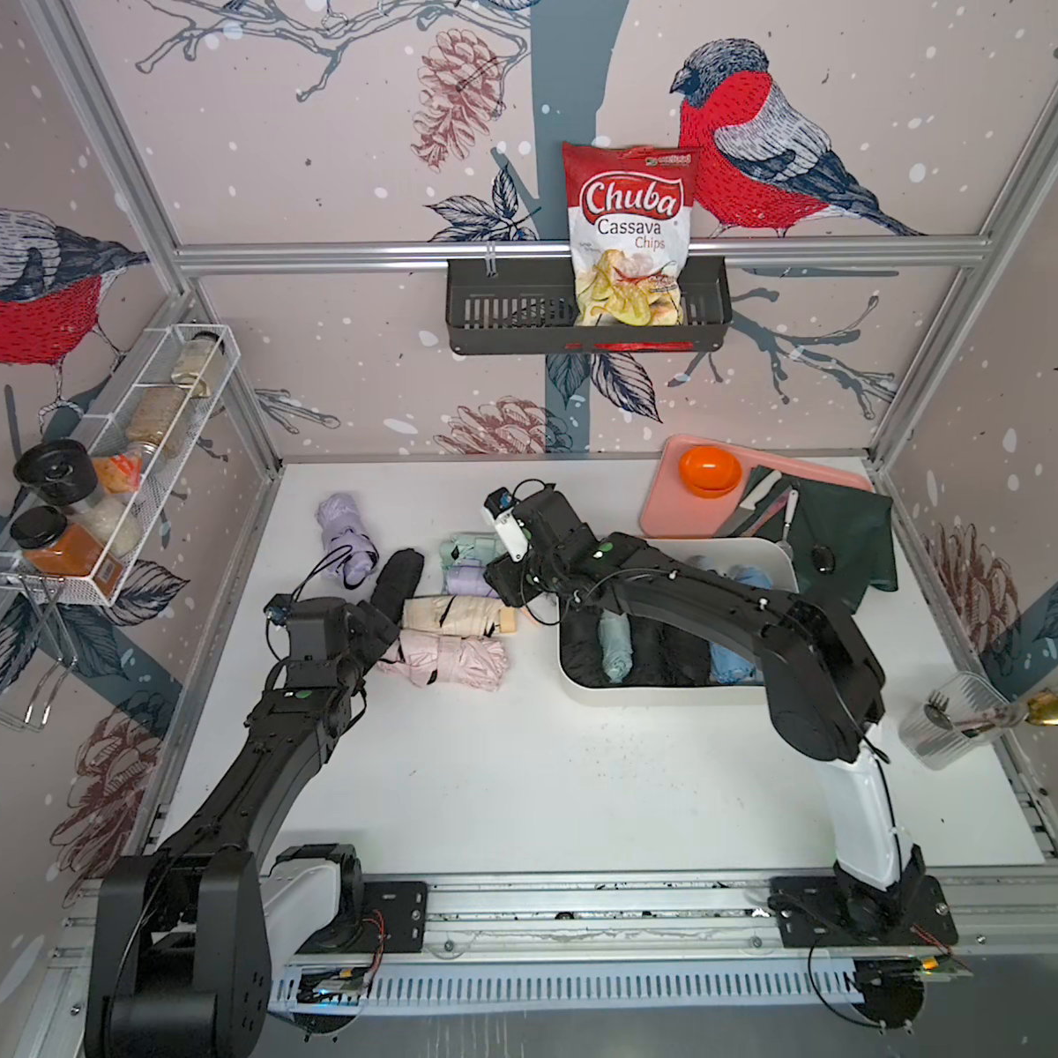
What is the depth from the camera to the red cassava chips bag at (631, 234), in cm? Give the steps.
Edge pixels: (631, 142), (631, 326)
Real span: about 23.4 cm
Span in the image = 326 - 142 = 184 px
Focal length: about 640 px
Distance = focal length * real span / span in the image = 640 * 23.4 / 184 = 81.4 cm
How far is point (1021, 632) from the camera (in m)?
0.927
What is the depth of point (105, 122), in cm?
79.3
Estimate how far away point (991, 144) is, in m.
0.854
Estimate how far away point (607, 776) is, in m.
0.853
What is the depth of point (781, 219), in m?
0.954
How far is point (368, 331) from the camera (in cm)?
108.7
